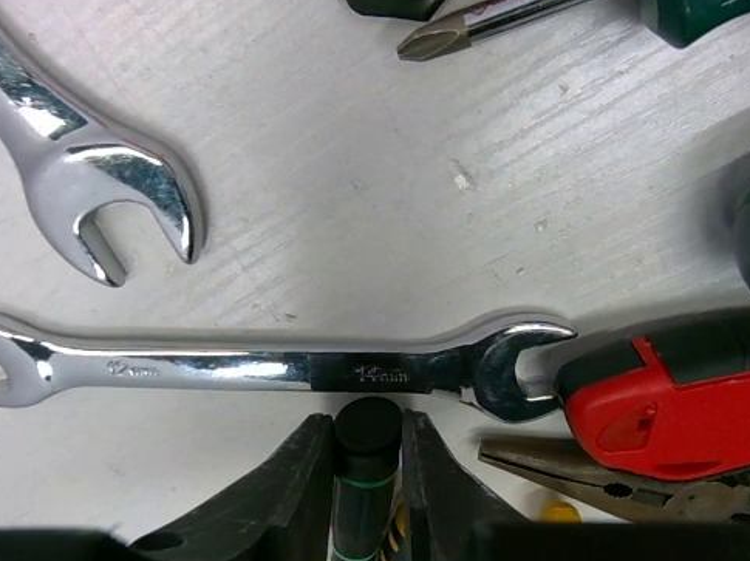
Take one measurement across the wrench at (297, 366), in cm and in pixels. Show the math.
True size ≈ 11.8 cm
Endpoints: (2, 366), (515, 367)
Apparent size = √((515 - 2)² + (367 - 366)²) = 513 px
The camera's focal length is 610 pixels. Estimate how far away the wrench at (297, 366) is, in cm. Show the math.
Distance = focal length × true size / apparent size = 610 × 11.8 / 513 = 14.0 cm
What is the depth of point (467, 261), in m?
0.128
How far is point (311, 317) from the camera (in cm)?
13.5
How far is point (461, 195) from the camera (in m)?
0.120
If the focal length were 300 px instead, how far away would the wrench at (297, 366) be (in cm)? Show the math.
Distance = focal length × true size / apparent size = 300 × 11.8 / 513 = 6.9 cm
